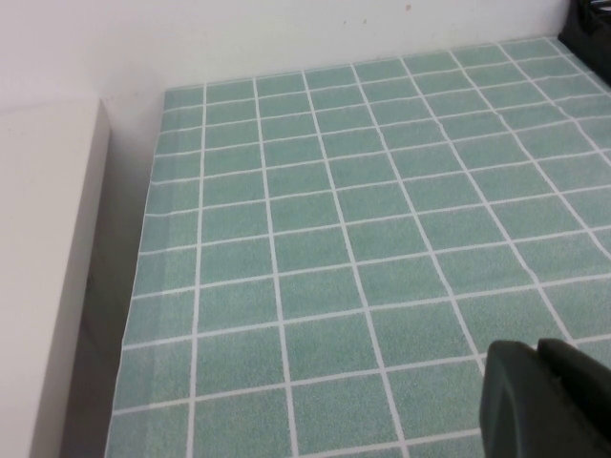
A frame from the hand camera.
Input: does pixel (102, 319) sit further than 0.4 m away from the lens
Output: yes
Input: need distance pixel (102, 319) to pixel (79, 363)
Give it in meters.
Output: Best guess: 0.270 m.
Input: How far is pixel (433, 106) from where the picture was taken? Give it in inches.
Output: 20.0 in, roughly.
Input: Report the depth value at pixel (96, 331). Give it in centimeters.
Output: It's roughly 62.5 cm from the lens.
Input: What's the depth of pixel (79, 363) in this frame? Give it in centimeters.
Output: Pixel (79, 363) sits about 39.1 cm away.
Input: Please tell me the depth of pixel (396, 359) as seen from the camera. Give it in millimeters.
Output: Pixel (396, 359) sits about 302 mm away.
